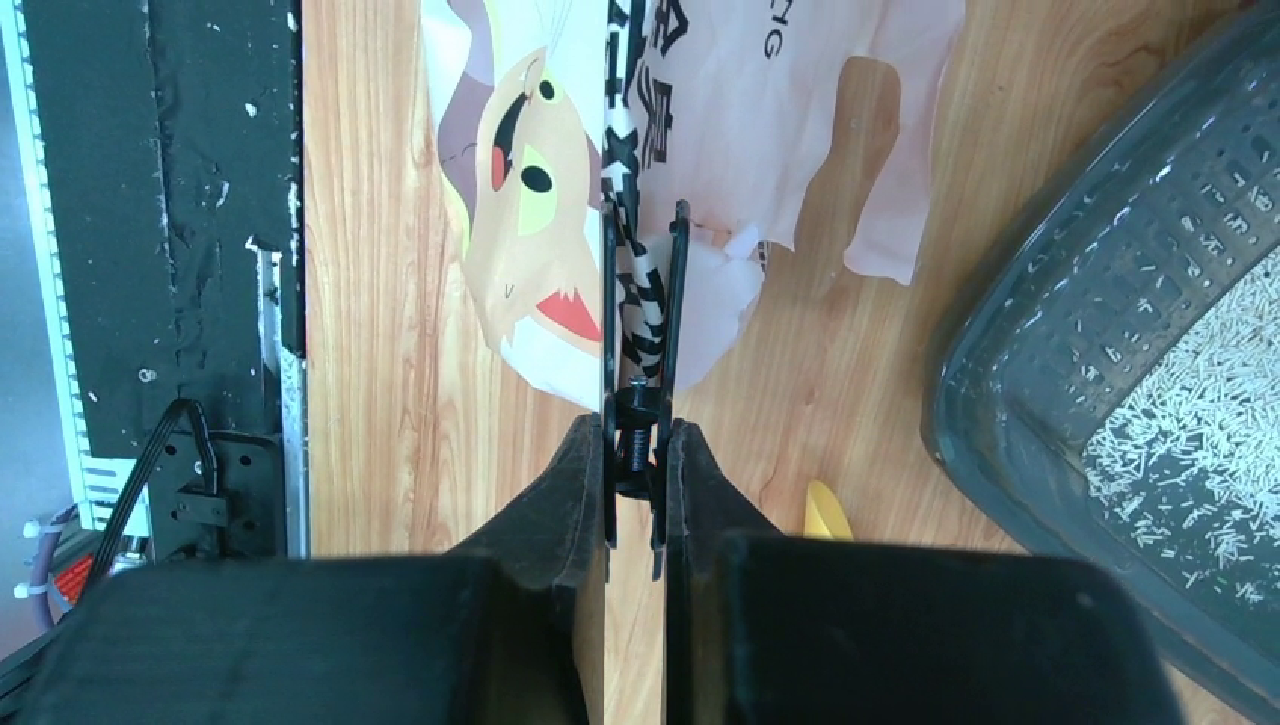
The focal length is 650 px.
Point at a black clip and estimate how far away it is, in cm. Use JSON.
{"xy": [637, 404], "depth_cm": 13.7}
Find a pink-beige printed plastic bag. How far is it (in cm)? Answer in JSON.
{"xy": [704, 132], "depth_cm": 15.0}
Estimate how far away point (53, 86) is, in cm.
29.1
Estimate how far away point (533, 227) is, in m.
0.193
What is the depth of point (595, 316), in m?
0.179
